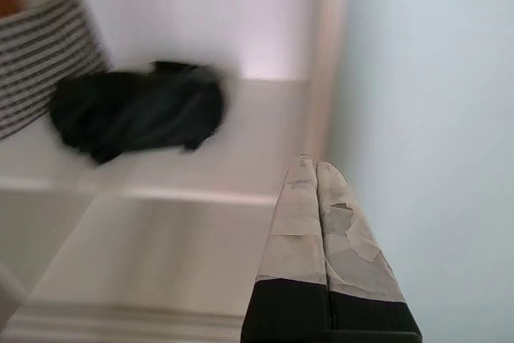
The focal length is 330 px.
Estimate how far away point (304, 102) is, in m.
0.880
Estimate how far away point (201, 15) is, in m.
0.818
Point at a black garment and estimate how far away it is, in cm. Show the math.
Pixel: (120, 112)
Endpoints: (53, 123), (223, 98)
Apparent size = sqrt((223 - 53)**2 + (123 - 98)**2) = 172 px
Actual size ~ 33.6 cm
Distance from the camera = focal length * actual size / apparent size = 330 * 33.6 / 172 = 64.5 cm
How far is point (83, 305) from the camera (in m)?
0.916
